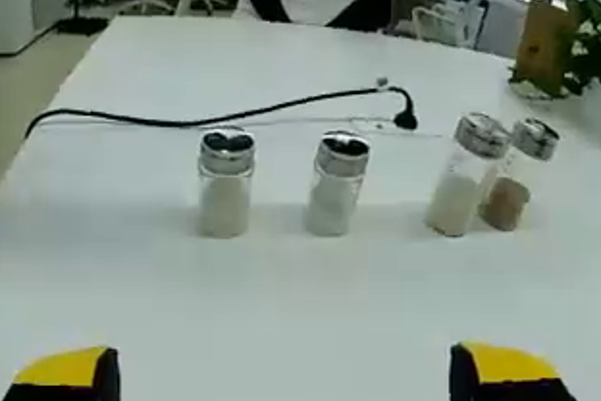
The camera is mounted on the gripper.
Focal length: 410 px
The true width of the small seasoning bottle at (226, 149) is 3.9 centimeters.
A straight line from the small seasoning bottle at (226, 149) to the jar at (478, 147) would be 22.7 centimeters long.
